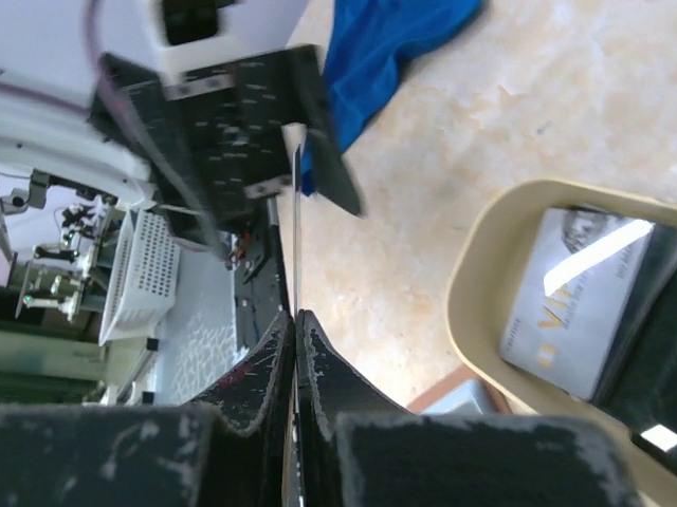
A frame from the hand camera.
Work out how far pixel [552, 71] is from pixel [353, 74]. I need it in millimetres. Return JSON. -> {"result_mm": 226}
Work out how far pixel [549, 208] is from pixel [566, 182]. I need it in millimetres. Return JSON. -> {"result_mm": 29}
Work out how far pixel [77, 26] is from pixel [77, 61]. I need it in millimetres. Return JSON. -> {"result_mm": 59}
